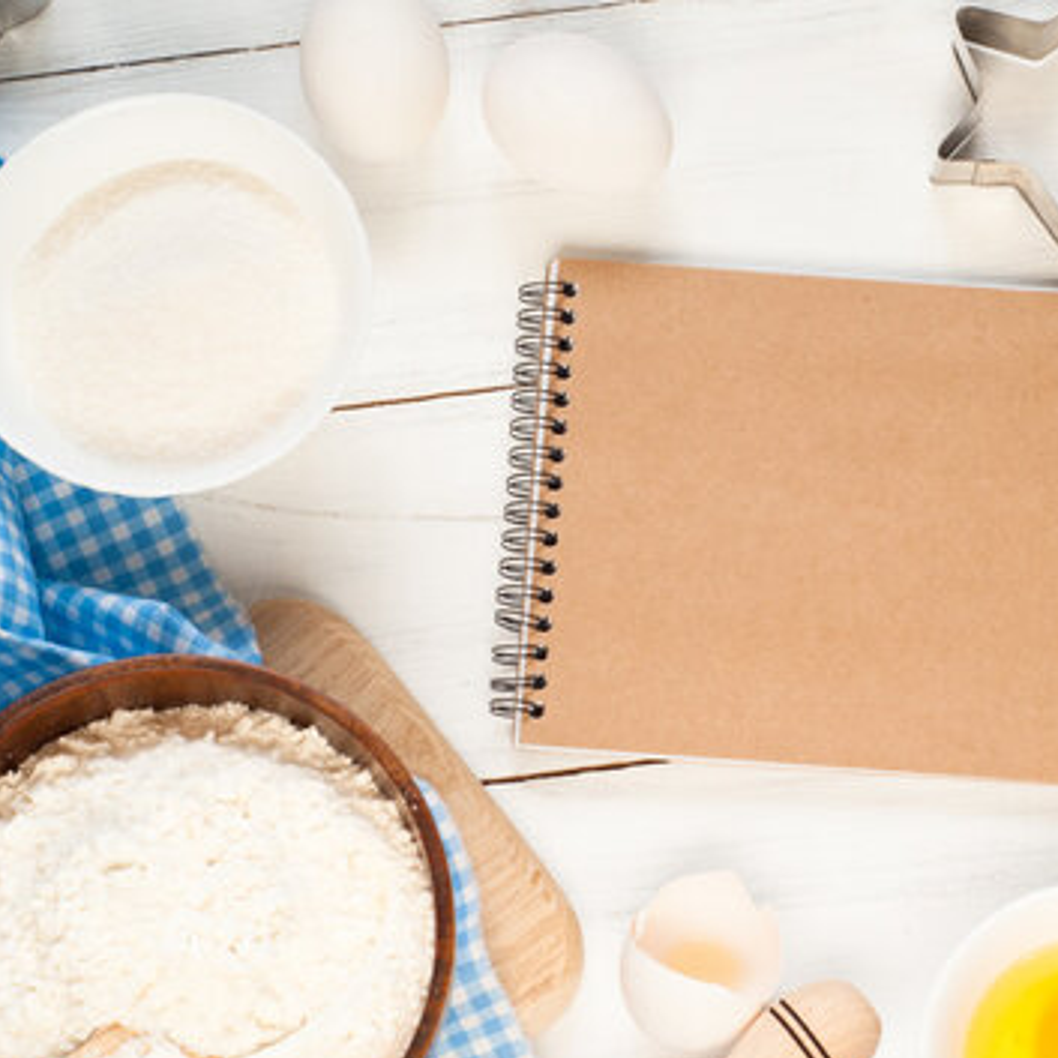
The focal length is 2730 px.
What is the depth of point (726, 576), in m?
0.802
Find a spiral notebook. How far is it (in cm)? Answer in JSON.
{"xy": [879, 529], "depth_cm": 80.3}
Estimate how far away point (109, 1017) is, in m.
0.680
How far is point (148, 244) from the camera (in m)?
0.754
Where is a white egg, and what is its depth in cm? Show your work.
Position in the image: (576, 115)
Endpoints: (490, 67), (666, 163)
Size in pixels = √((666 − 490)² + (163 − 67)²) = 200 px
True size ≈ 5.7 cm
Distance = focal length × true size ÷ size in pixels = 2730 × 5.7 ÷ 200 = 77.8 cm
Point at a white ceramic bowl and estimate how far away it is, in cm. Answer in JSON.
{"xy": [85, 172], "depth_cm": 75.4}
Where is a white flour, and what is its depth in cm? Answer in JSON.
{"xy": [184, 939], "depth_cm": 68.4}
